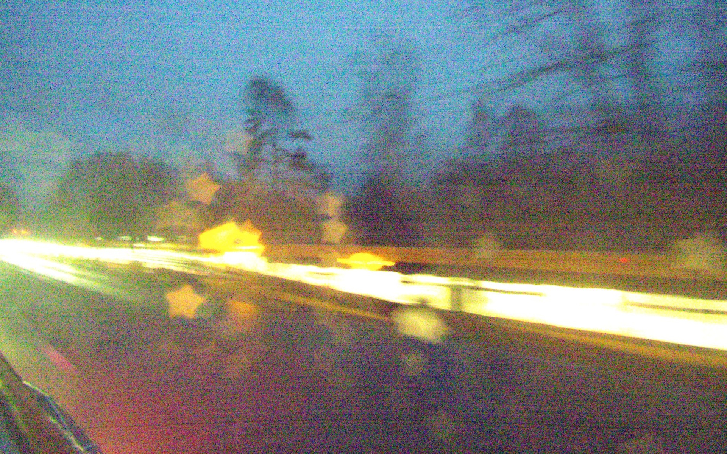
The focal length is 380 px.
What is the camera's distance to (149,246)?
28.4 m

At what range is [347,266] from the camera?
599 inches

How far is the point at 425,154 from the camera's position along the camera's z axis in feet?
111

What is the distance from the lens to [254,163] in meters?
49.0

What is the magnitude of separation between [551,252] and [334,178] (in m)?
33.5

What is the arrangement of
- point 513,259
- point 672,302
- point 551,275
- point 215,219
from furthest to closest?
point 215,219 → point 513,259 → point 551,275 → point 672,302

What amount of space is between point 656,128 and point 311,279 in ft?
54.2

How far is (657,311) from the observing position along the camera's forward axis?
8723 millimetres

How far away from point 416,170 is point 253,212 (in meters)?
28.4

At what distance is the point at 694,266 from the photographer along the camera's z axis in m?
8.25

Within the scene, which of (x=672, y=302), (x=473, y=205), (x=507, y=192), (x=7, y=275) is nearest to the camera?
(x=672, y=302)

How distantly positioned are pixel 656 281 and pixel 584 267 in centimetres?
147

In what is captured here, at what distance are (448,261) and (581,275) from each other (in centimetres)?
372

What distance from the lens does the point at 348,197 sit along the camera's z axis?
71.4 m

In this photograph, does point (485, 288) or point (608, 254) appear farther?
point (485, 288)

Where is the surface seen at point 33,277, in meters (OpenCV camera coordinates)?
(-11.16, 1.75, 13.01)

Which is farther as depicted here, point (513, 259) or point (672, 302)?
point (513, 259)

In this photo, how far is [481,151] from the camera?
36135 millimetres

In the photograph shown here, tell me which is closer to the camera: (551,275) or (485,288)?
(551,275)

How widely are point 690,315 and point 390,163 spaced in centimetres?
2393

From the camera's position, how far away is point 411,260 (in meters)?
13.0

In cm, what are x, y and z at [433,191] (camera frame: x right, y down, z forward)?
(1117, -488, 5571)

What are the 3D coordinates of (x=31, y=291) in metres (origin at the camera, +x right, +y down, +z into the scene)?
(-8.37, 1.65, 9.70)
